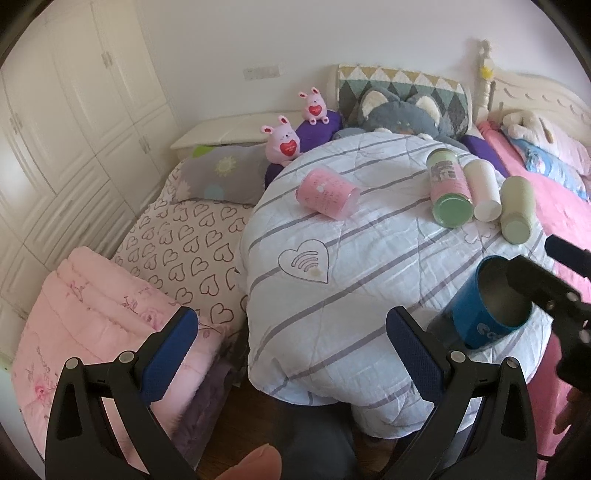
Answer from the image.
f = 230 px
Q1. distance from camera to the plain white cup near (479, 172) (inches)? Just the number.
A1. 10.1

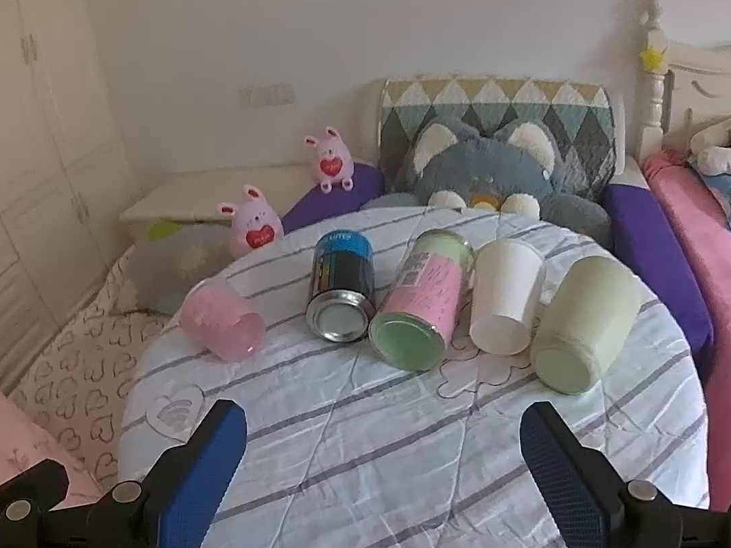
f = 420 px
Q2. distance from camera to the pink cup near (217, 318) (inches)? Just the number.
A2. 14.3

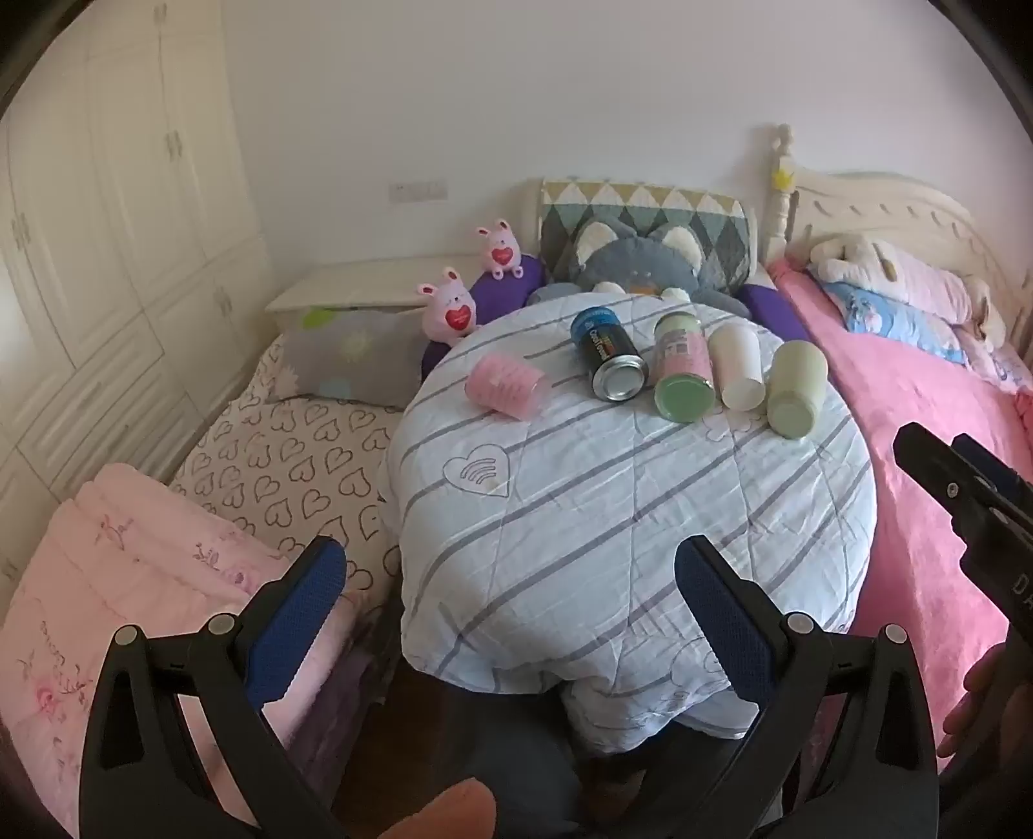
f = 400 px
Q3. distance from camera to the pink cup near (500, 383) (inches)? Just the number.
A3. 15.3

